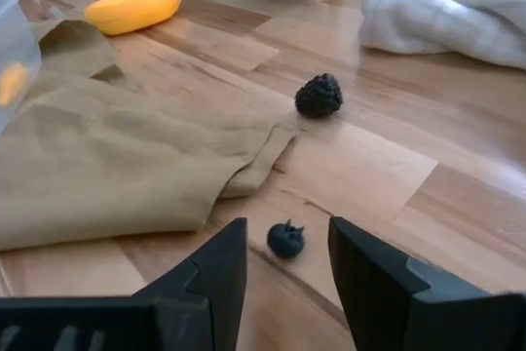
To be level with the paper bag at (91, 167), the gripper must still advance 7.5 centimetres.
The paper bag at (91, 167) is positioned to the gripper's left.
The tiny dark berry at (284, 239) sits 1.7 centimetres from the gripper's fingertips.
